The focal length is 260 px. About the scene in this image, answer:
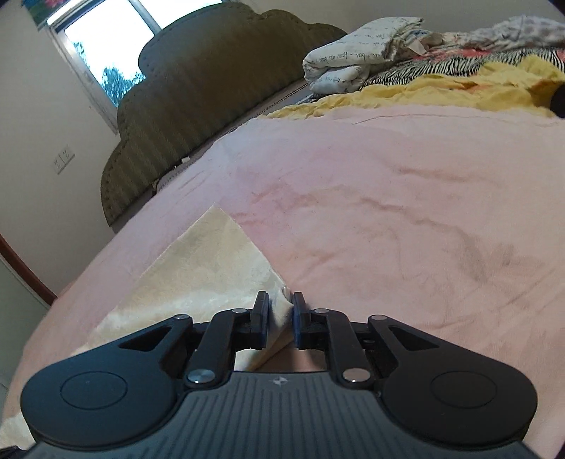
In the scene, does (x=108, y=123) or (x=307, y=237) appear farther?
(x=108, y=123)

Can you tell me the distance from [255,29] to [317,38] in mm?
460

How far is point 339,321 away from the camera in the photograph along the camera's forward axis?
0.090 metres

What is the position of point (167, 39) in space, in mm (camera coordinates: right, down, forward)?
(-701, -1215, 1158)

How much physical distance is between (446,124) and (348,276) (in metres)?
0.210

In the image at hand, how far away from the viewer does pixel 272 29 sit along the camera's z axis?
53.30 inches

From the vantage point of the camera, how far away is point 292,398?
0.052 meters

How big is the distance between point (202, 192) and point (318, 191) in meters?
0.291

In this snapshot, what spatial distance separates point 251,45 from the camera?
1.355 meters

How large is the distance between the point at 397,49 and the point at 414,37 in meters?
0.085

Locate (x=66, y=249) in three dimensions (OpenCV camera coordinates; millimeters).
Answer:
(-1460, 70, 1353)

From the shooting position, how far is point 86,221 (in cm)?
136.8

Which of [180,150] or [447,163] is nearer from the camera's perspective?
[447,163]

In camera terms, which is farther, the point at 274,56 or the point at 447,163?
the point at 274,56

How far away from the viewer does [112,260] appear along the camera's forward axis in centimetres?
52.9

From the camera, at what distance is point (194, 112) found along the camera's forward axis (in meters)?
1.397

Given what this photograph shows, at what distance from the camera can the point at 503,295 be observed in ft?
0.319
